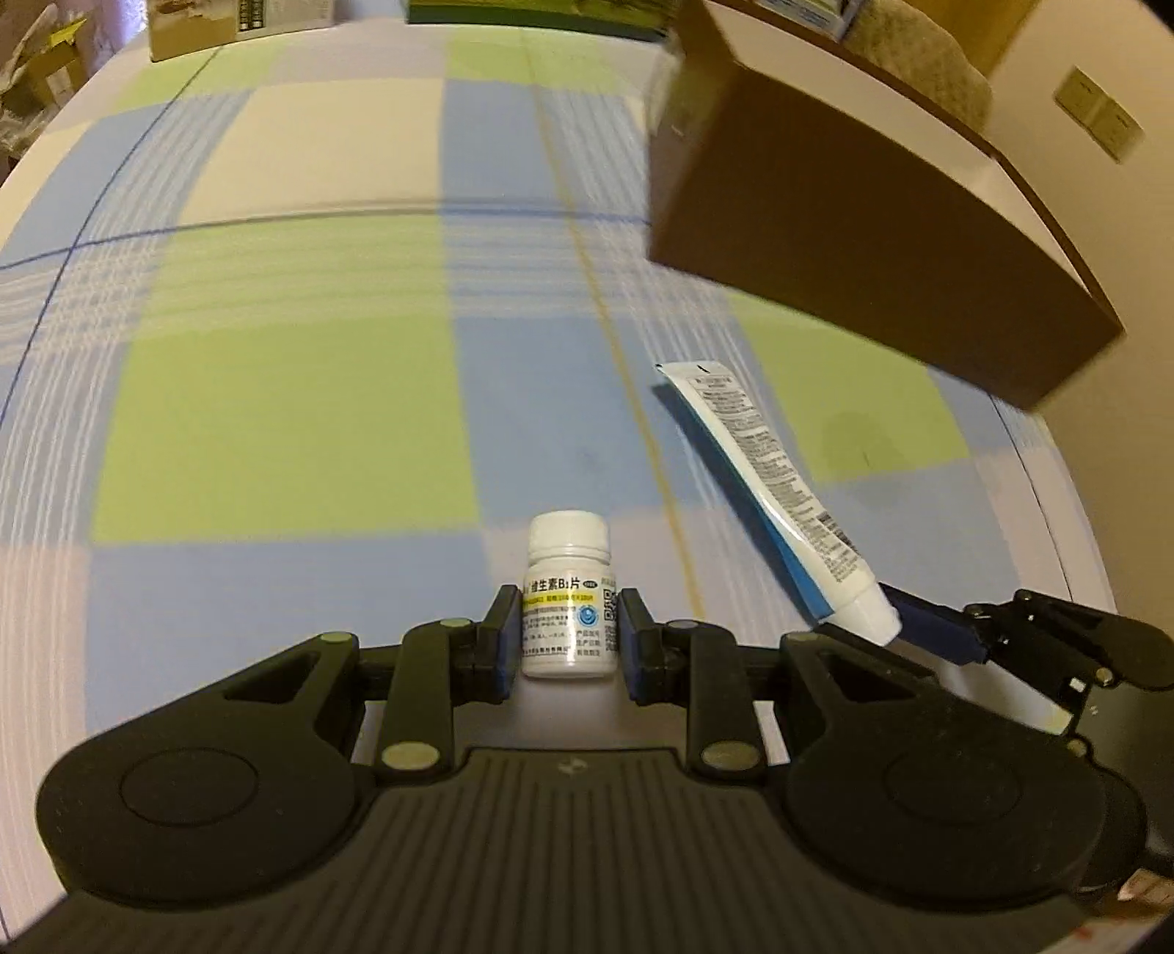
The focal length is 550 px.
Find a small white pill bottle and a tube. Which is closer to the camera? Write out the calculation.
Small white pill bottle: at (569, 595), depth ≈ 14.3 cm
Tube: at (771, 492), depth ≈ 19.9 cm
Comparison: 14.3 < 19.9
Closer to the camera: small white pill bottle
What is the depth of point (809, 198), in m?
0.221
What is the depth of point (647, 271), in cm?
26.8
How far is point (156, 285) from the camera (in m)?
0.191
